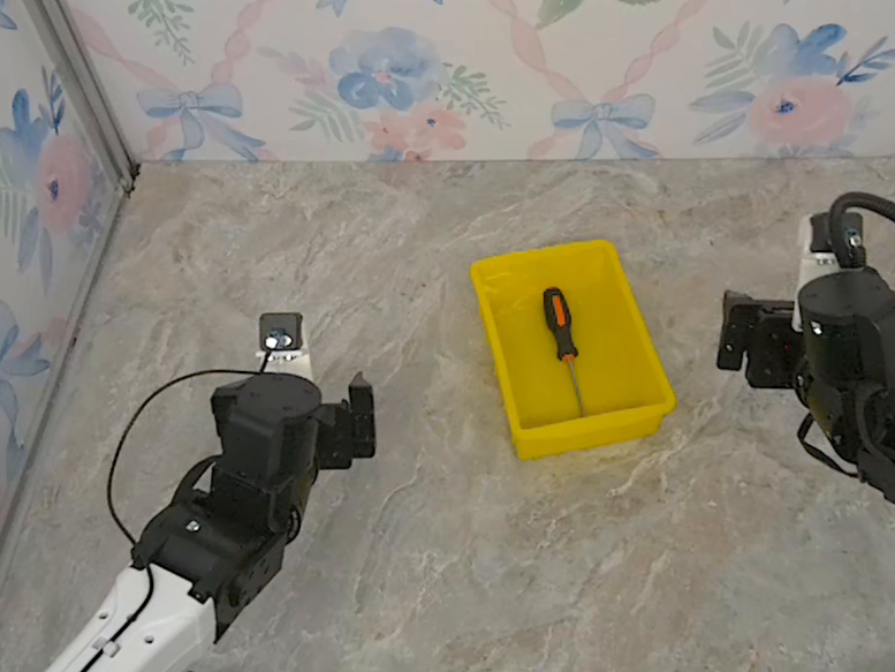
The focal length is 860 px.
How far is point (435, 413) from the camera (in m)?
0.985
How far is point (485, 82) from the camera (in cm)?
115.2
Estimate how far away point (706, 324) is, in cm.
106.0
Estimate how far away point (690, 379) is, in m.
1.017
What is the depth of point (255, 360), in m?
1.031
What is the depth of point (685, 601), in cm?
85.9
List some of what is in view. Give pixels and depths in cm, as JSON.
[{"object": "black orange handled screwdriver", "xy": [556, 309], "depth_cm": 103.8}, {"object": "yellow plastic bin", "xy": [626, 391], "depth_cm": 99.9}]
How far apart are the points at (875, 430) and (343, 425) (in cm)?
41.5
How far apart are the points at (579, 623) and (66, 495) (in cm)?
56.0
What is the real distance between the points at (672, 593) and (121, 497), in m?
0.587
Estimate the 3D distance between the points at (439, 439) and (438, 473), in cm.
4.0
